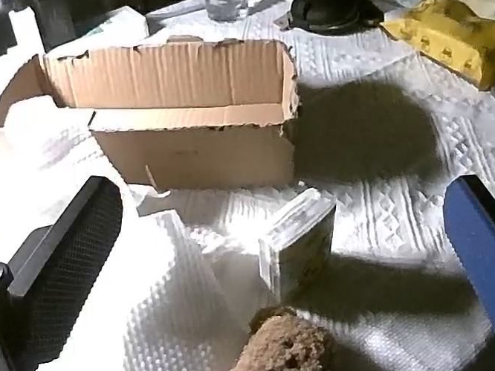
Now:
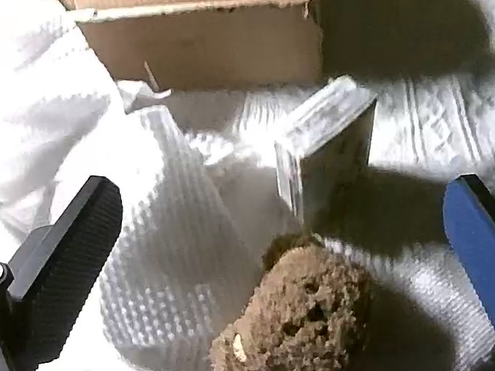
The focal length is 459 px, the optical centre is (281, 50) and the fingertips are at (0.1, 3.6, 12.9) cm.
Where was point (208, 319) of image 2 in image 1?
[208, 370]
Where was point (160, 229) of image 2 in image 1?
[172, 303]
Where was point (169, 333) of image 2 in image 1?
out of view
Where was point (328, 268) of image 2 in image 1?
[300, 330]
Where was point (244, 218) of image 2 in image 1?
[234, 295]
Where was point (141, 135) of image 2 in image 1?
[157, 231]
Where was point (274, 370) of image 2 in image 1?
out of view
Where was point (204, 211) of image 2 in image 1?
[204, 290]
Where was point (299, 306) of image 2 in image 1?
[279, 358]
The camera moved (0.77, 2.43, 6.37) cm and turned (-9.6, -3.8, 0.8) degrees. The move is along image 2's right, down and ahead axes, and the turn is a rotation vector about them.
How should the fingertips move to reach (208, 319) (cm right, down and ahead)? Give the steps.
Match in image 1: (208, 370)
Lens distortion: too large to triangulate
Depth ~ 16.5 cm
Right of the camera ~ -3.0 cm
Down from the camera ~ 11.1 cm
Offset = (right, down, depth) - fingertips = (-3.0, 11.1, 16.5) - (0.1, 3.6, 12.9) = (-3.1, 7.5, 3.6) cm
Is that point where the fingertips would close? no
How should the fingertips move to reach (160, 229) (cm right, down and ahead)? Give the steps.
Match in image 1: (172, 303)
Lens distortion: too large to triangulate
Depth ~ 17.3 cm
Right of the camera ~ -4.9 cm
Down from the camera ~ 7.3 cm
Offset = (right, down, depth) - fingertips = (-4.9, 7.3, 17.3) - (0.1, 3.6, 12.9) = (-5.0, 3.7, 4.4) cm
Is that point where the fingertips would close? no
